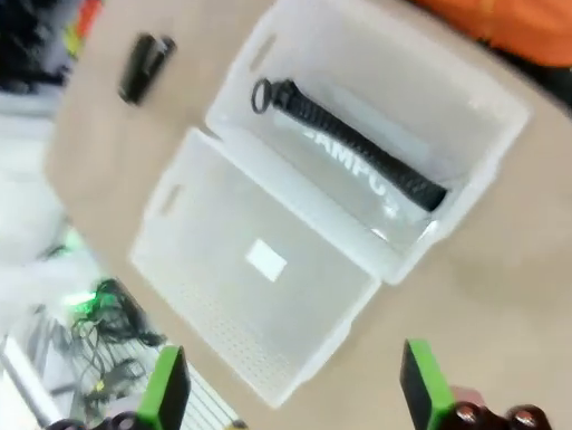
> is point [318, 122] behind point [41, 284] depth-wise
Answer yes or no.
no
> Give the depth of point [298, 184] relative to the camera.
18.3 inches
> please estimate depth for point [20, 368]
39.6 inches
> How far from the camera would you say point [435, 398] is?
3.9 inches
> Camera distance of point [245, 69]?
17.7 inches
